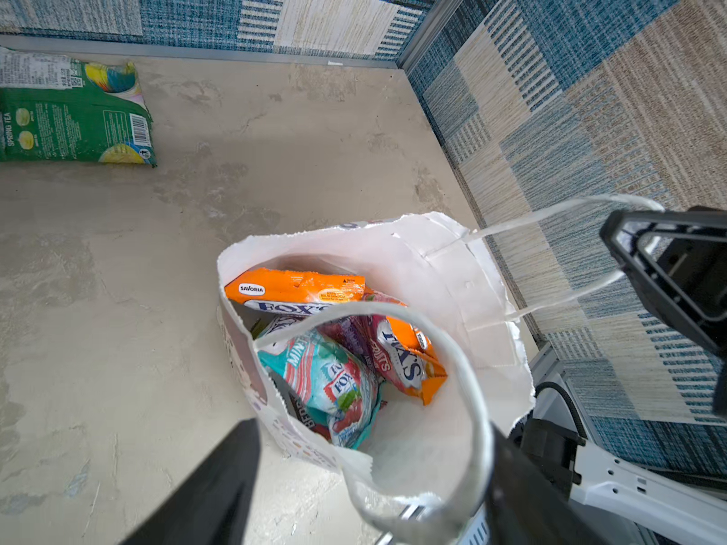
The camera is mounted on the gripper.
Seen from the camera, of pixel (380, 88) and pixel (94, 505) the further one is pixel (380, 88).
A straight line from pixel (579, 334) to pixel (251, 80) would be 80.5 cm long.
The distance separating pixel (94, 505) and pixel (200, 290) is roughly 21.1 cm.
Measured in 3D, the distance from pixel (380, 88) to pixel (372, 165) is 20.9 cm.
Pixel (105, 439) appears at a camera distance of 30.8 cm.
